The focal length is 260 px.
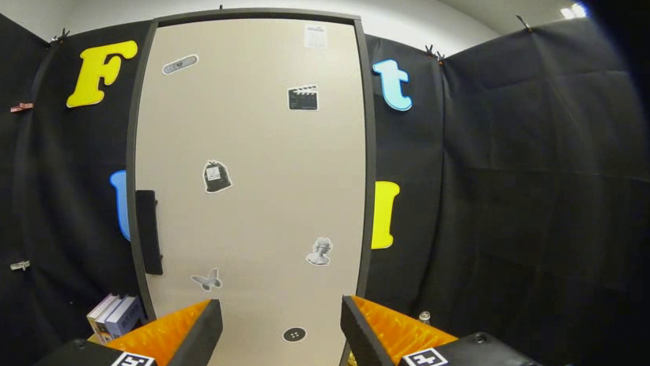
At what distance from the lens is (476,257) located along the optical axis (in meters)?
0.939

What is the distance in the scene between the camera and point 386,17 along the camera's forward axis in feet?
3.597

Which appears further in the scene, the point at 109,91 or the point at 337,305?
the point at 109,91

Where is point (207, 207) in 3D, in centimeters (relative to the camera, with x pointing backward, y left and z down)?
(-33.1, 16.2, 3.8)

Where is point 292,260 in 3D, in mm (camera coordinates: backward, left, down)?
(-362, 44, 129)

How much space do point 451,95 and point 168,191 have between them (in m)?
1.247

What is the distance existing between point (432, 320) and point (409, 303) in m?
0.179

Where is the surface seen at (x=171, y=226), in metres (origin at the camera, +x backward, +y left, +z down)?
(-0.320, 0.219, 0.072)

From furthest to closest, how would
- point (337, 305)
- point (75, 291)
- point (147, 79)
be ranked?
point (75, 291) → point (337, 305) → point (147, 79)

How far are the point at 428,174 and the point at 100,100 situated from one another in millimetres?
1400

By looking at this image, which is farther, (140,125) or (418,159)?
(418,159)

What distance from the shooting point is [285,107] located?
34.8 centimetres

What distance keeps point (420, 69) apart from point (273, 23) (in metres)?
0.964

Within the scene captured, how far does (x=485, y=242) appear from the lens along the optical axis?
91.3cm

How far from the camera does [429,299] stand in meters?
1.082

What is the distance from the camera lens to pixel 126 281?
0.692 m

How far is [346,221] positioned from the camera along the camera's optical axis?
376 mm

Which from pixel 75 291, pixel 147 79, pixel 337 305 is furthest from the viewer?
pixel 75 291

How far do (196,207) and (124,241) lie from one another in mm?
673

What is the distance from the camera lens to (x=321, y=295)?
375mm

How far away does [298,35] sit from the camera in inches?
13.65

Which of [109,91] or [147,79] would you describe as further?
[109,91]

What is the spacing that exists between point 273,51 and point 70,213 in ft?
3.145
